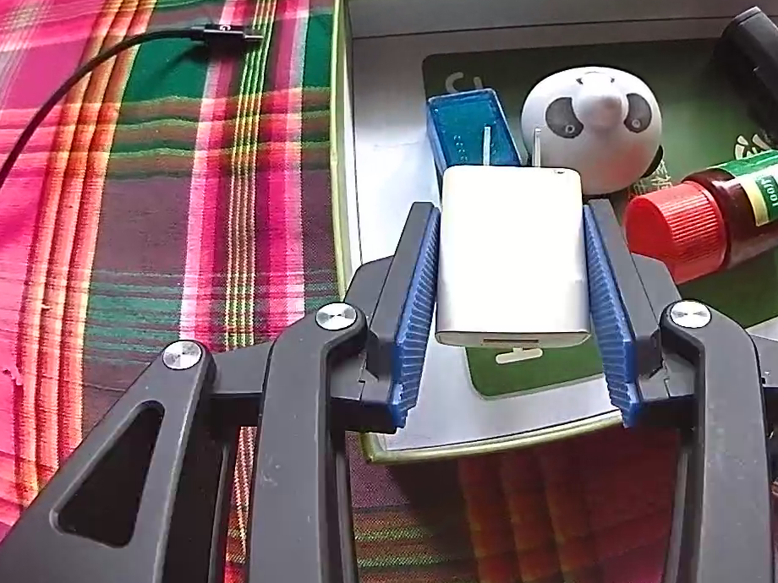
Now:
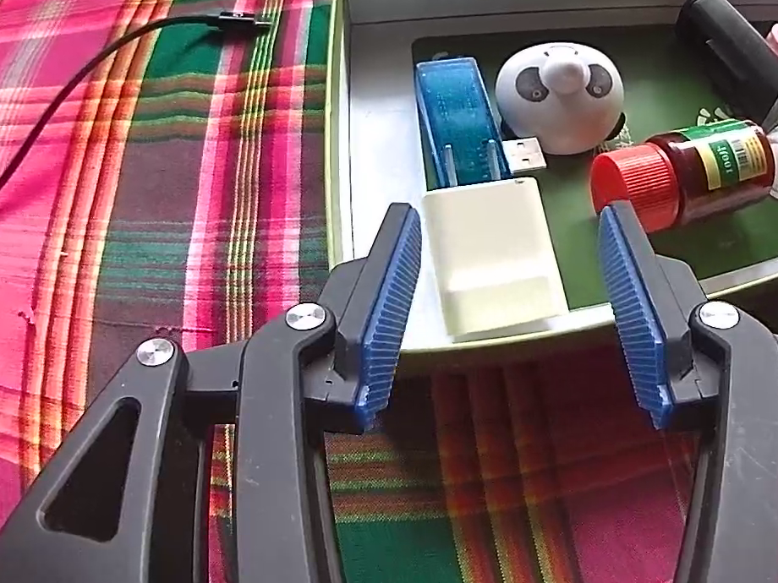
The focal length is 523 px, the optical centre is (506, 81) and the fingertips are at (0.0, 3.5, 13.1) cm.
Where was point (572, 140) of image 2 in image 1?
[607, 179]
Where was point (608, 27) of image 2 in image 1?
[636, 42]
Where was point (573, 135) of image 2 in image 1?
[608, 174]
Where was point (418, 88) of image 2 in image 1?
[431, 123]
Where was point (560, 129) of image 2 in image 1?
[594, 168]
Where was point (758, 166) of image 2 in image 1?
out of view
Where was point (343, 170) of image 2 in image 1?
[350, 213]
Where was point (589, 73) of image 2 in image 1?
[627, 105]
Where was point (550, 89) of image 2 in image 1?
[584, 123]
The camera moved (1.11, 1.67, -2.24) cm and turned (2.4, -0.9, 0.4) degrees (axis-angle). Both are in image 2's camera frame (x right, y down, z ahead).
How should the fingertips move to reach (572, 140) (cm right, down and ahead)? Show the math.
In image 1: (607, 179)
Lens distortion: small
Corrected for the turn = (607, 179) rotated by (-2.4, 0.9, -0.4) degrees = (617, 201)
Parallax in y = 201 − 140 = 61 px
Pixels from centre = 201 − 81 = 120 px
Depth = (focal length × move down − pixels from centre × move ahead) ÷ parallax = (523 × 1.67 − 120 × (-2.24)) ÷ 61 = (873.41 − (-268.8)) ÷ 61 = 1142.21 ÷ 61 = 18.7 cm
Right of the camera = (x − centre x) × depth ÷ focal length = (572 − 506) × 18.7 ÷ 523 = 2.4 cm
Down from the camera = (y − centre y) × depth ÷ focal length = (140 − 81) × 18.7 ÷ 523 = 2.1 cm
Offset = (right, down, depth) − fingertips = (2.4, 2.1, 18.7) − (0.0, 3.5, 13.1) = (2.4, -1.4, 5.6) cm
Would the fingertips close on that exact spot? no
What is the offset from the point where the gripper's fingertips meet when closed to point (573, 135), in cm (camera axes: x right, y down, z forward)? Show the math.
In image 1: (608, 174)
Lens distortion: small
Corrected for the turn = (608, 174) rotated by (-2.4, 0.9, -0.4) degrees = (618, 196)
Parallax in y = 196 − 135 = 61 px
Pixels from centre = 196 − 81 = 115 px
Depth = (focal length × move down − pixels from centre × move ahead) ÷ parallax = (523 × 1.67 − 115 × (-2.24)) ÷ 61 = (873.41 − (-257.6)) ÷ 61 = 1131.01 ÷ 61 = 18.5 cm
Right of the camera = (x − centre x) × depth ÷ focal length = (573 − 506) × 18.5 ÷ 523 = 2.4 cm
Down from the camera = (y − centre y) × depth ÷ focal length = (135 − 81) × 18.5 ÷ 523 = 1.9 cm
Offset = (right, down, depth) − fingertips = (2.4, 1.9, 18.5) − (0.0, 3.5, 13.1) = (2.4, -1.6, 5.4) cm
Would the fingertips close on that exact spot? no
